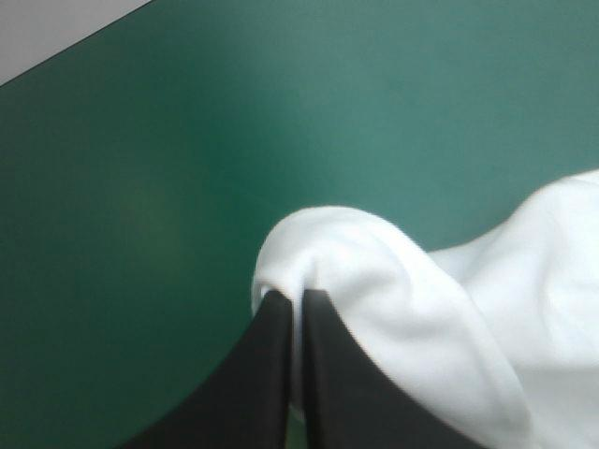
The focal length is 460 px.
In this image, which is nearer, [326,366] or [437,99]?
[326,366]

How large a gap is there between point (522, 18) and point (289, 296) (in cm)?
34.1

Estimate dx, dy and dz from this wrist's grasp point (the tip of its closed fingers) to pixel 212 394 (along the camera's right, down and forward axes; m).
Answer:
(-0.014, -0.002, -0.048)

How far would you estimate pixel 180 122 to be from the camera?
1.337 feet

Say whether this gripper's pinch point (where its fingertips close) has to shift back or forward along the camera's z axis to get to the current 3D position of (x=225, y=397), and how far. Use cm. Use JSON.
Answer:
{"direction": "back", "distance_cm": 4.9}

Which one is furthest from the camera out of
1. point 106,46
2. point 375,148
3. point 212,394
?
point 106,46

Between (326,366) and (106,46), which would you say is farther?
(106,46)

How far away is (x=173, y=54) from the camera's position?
0.428 m

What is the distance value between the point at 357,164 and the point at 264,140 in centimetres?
8.1

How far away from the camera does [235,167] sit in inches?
15.07

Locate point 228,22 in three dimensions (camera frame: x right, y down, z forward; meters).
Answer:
(-0.060, -0.162, 0.421)

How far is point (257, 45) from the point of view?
408 millimetres

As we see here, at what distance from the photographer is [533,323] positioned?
0.273m

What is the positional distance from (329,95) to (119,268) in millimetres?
225

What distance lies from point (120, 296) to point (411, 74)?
29.3 centimetres

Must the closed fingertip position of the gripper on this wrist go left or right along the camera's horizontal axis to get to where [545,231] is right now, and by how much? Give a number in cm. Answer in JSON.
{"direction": "right", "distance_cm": 15.3}

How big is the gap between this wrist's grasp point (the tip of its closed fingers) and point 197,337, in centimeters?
25.5

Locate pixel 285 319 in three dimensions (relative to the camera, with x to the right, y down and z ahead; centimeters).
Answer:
(-0.2, 2.5, 9.8)

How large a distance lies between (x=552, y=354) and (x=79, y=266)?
1.165ft

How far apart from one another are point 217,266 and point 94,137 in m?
0.176

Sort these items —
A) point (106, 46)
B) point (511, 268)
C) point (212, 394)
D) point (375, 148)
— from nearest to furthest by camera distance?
point (212, 394), point (511, 268), point (375, 148), point (106, 46)

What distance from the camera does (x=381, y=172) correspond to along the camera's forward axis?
351mm

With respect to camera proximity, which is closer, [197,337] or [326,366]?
[326,366]

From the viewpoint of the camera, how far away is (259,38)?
40.9 cm

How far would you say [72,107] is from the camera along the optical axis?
44.1 cm

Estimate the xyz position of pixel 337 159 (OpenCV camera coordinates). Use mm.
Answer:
(33, -33, 363)

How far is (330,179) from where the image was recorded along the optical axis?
14.18 inches
